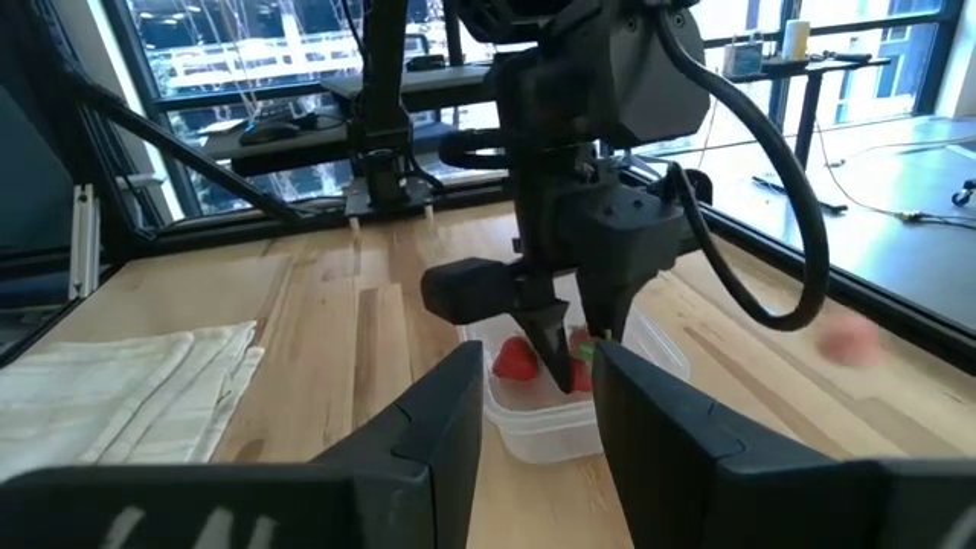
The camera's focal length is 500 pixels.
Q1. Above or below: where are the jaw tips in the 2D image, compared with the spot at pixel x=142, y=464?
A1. above

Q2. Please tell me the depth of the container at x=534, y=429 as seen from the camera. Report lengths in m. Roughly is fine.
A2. 0.27

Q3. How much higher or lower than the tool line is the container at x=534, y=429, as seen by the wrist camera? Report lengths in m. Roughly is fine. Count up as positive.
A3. -0.11

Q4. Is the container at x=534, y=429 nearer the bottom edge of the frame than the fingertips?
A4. yes

